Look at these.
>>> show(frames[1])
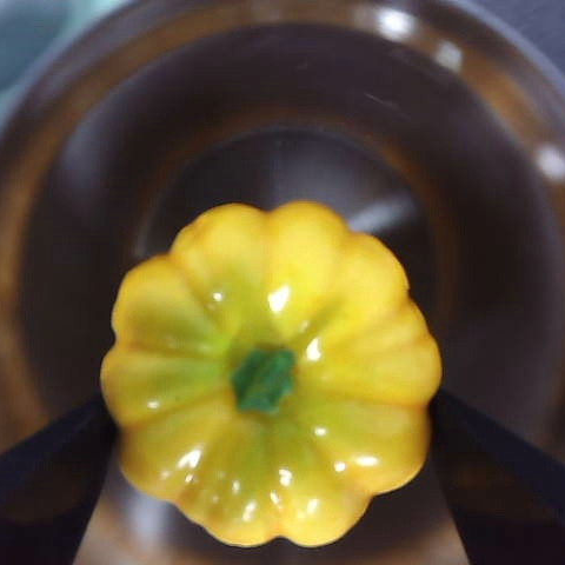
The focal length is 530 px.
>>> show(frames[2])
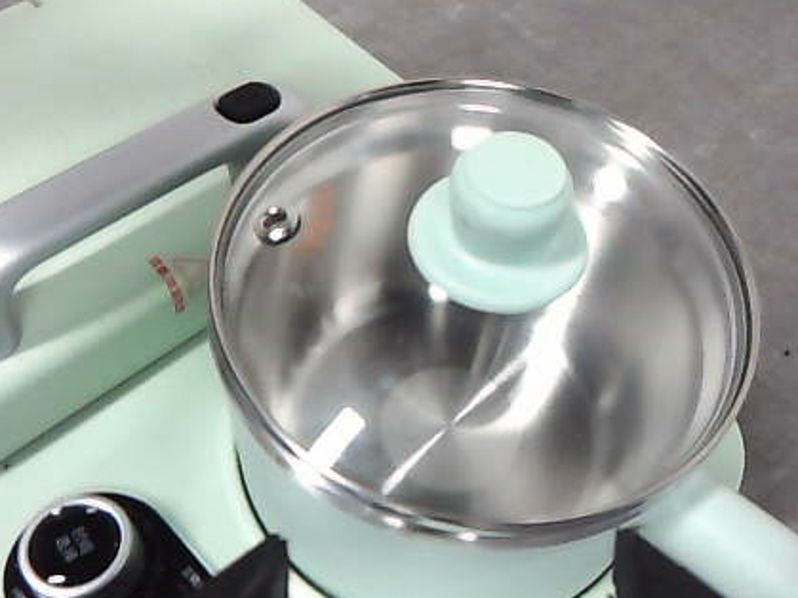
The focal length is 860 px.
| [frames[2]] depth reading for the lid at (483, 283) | 22.1 cm |
